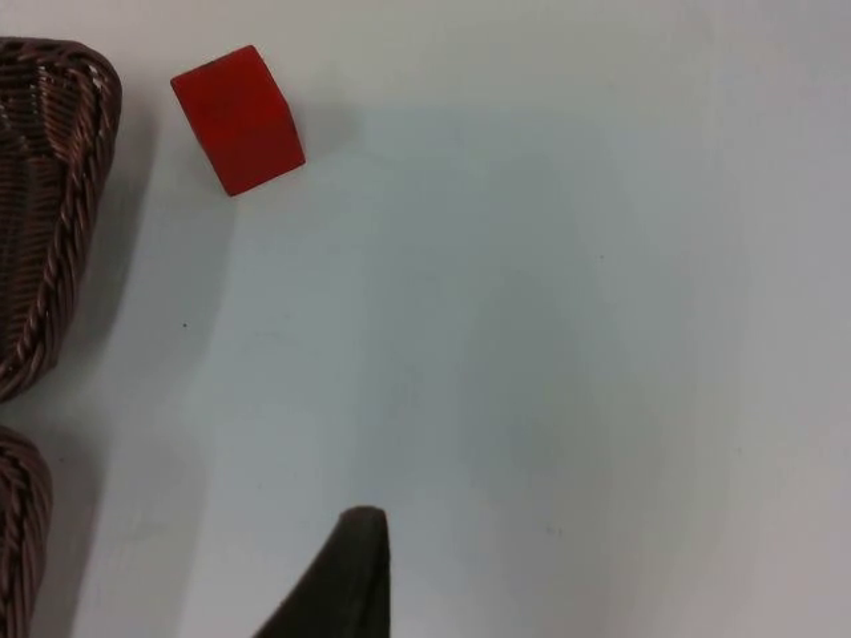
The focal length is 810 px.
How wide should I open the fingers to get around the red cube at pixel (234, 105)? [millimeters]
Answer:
49
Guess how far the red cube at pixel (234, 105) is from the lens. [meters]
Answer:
0.422
